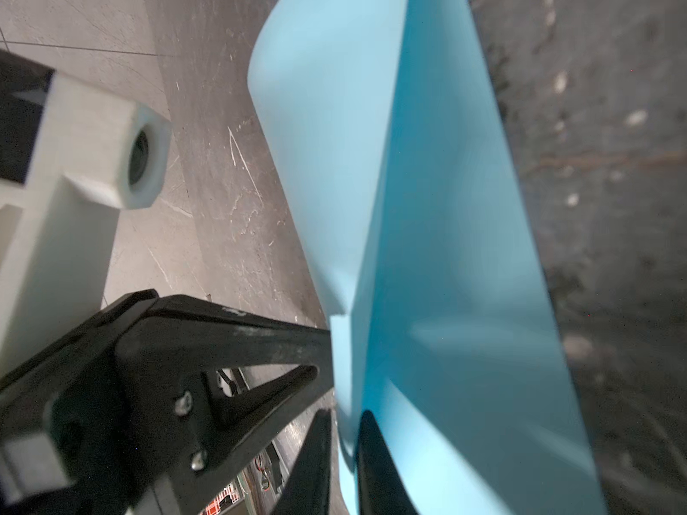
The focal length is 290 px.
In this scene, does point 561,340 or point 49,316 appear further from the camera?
point 49,316

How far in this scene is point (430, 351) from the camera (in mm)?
83

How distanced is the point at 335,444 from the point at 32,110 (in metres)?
0.186

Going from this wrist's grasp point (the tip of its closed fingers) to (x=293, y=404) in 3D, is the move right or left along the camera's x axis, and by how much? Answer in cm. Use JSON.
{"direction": "left", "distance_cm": 1.9}

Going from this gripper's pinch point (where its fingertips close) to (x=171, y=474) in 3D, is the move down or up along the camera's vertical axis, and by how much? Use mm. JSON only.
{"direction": "down", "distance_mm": 17}

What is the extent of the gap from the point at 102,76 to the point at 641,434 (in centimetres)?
68.0

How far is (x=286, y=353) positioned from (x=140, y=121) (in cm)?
8.6

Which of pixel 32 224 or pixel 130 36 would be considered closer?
pixel 32 224

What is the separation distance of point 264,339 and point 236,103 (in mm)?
136

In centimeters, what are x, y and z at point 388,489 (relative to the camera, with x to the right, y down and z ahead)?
(1.0, 4.6, 6.1)

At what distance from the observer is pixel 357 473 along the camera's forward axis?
8.0 cm

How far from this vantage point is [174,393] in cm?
9.5

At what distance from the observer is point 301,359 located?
115 mm

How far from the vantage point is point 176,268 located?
61.9cm

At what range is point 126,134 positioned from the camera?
82mm

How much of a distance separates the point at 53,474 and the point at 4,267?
0.050 metres

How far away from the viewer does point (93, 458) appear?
0.249 feet

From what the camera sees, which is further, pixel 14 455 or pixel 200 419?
pixel 200 419

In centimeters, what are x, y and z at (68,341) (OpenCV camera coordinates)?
(-9.1, 2.6, 9.5)

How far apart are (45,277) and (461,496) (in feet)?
0.445

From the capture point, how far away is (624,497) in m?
0.052

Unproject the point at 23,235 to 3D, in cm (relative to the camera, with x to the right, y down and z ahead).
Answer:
(-8.4, -0.6, 7.6)

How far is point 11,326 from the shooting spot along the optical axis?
7.6cm

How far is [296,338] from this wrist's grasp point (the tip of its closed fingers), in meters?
0.034

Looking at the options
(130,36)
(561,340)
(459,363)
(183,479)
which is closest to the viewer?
(561,340)

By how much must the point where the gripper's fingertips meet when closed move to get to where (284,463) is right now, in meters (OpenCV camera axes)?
(-0.065, 0.168, 0.232)

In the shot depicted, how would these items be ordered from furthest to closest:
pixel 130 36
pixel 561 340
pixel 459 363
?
pixel 130 36 > pixel 459 363 > pixel 561 340
